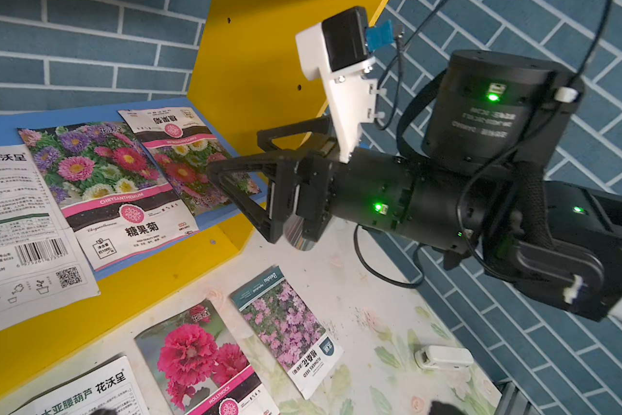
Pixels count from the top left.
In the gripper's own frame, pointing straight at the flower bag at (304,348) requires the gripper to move down.
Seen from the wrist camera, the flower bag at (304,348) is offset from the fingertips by 4.8 centimeters to the right.
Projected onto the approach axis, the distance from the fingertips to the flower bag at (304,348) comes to 29.7 centimeters.
